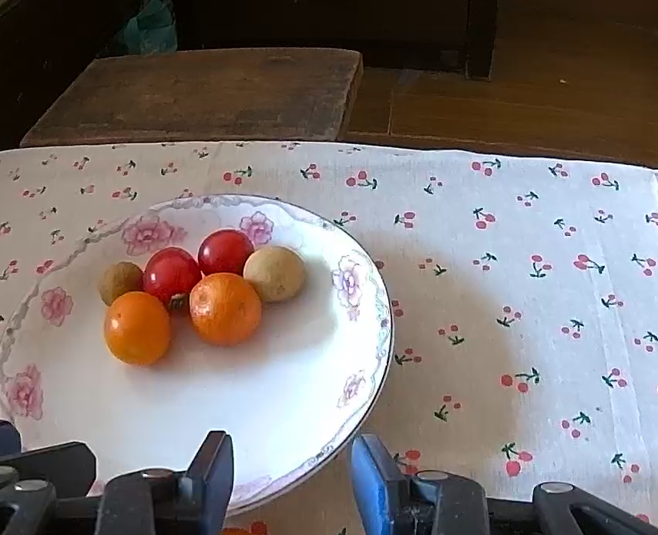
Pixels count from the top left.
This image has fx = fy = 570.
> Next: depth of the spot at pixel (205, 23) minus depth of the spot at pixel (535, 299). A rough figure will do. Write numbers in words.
sixty-three centimetres
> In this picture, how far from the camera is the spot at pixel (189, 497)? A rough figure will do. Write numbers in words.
ten centimetres
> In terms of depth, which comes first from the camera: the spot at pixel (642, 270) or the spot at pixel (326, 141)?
the spot at pixel (642, 270)
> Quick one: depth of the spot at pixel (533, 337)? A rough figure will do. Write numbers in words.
twenty-seven centimetres
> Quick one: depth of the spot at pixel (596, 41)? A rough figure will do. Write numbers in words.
one hundred seven centimetres
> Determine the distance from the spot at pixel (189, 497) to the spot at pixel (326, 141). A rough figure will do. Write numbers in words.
thirty-three centimetres
